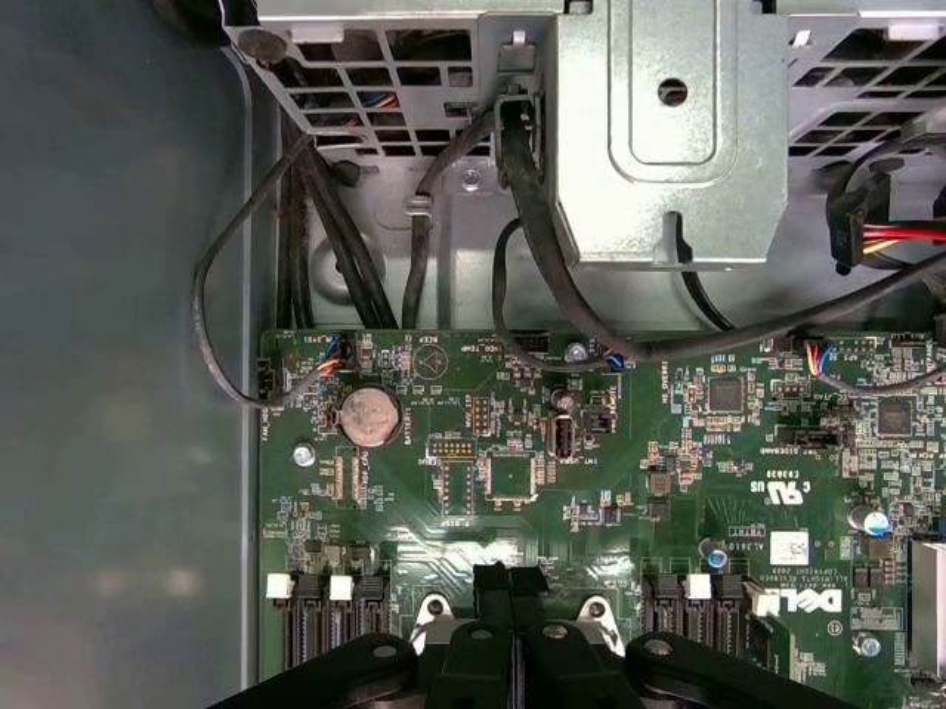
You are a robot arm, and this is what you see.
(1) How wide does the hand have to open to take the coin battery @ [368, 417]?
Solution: 2.1 centimetres
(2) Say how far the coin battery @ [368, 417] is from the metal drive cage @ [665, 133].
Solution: 12.6 centimetres
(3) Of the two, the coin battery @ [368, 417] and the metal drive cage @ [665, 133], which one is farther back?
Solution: the coin battery
